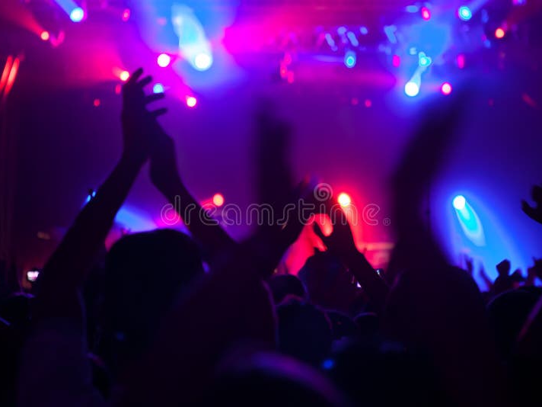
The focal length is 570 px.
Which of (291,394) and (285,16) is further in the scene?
(285,16)

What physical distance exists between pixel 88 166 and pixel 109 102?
142cm

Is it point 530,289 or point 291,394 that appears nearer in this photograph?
point 291,394

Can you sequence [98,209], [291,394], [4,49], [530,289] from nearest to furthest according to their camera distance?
[291,394] < [98,209] < [530,289] < [4,49]

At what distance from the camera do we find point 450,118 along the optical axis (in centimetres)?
1200

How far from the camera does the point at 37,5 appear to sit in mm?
8724

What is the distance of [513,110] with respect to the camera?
1109 cm

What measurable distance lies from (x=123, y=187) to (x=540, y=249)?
10879 millimetres

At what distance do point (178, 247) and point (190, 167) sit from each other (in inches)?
466

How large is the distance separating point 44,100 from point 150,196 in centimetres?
306

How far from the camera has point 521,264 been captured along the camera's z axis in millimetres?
11335

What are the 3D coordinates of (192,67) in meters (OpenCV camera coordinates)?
(-1.58, -2.75, 11.49)

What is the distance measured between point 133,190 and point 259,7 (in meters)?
5.52

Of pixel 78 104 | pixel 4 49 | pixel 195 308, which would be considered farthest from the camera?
pixel 78 104

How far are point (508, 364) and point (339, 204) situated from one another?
77 centimetres

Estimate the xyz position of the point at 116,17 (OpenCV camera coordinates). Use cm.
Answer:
(-257, -309, 944)

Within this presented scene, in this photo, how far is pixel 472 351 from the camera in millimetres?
1185

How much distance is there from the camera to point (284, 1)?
897 centimetres

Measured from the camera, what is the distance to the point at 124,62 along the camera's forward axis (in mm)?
10921

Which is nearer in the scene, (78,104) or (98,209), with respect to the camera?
(98,209)

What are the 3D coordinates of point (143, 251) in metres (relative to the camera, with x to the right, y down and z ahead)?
(-0.32, 0.12, 1.41)

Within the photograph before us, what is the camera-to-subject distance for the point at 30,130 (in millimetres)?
11085

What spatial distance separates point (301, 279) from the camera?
3.73m
